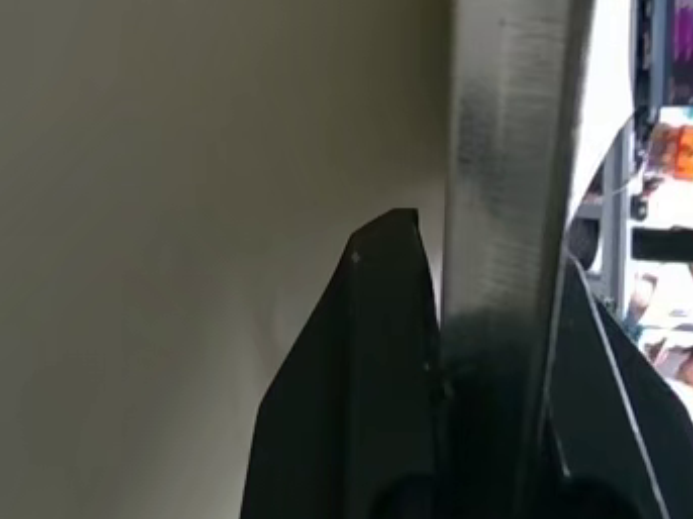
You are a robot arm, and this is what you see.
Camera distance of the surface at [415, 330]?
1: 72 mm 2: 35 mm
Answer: 1
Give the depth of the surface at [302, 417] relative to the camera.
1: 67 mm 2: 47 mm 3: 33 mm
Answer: 1
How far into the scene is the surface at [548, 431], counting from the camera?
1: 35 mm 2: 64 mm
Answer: 2
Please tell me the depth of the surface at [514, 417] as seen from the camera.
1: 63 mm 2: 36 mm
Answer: 1
